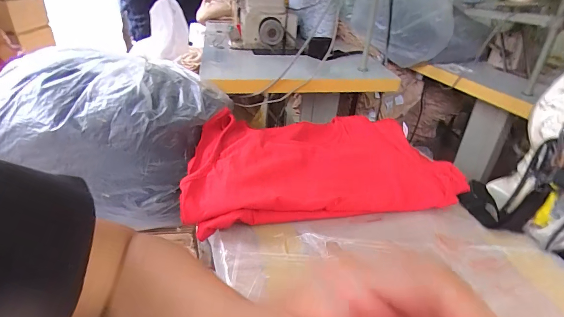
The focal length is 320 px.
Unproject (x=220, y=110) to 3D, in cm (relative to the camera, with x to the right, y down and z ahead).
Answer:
(-14.5, -11.3, 76.2)

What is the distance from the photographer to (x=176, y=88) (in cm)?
72.7

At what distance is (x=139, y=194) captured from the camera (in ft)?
2.230

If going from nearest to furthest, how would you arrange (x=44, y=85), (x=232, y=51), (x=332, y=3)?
(x=44, y=85) < (x=332, y=3) < (x=232, y=51)

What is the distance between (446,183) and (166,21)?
78.5 centimetres

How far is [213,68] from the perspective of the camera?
3.801ft

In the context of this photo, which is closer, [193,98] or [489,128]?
[193,98]

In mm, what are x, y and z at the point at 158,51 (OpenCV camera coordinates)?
(-322, -279, 843)

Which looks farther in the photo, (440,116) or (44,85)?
(440,116)

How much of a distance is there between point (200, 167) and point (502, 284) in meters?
0.499

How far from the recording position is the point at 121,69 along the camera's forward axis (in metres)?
0.703

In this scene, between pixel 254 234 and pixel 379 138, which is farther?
pixel 379 138

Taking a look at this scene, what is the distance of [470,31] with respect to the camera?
0.990 meters

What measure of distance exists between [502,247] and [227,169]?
1.526 feet

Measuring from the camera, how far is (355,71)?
3.102 feet

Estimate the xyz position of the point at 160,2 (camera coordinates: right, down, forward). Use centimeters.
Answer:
(-31.4, -40.4, 84.0)

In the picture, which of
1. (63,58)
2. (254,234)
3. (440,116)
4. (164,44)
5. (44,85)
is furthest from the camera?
(440,116)

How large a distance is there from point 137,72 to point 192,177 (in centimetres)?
31.0

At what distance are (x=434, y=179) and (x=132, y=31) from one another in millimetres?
2126

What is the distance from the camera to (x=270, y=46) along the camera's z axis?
3.278ft

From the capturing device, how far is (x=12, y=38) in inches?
56.85

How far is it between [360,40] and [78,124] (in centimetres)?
89.0

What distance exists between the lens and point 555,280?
442 millimetres
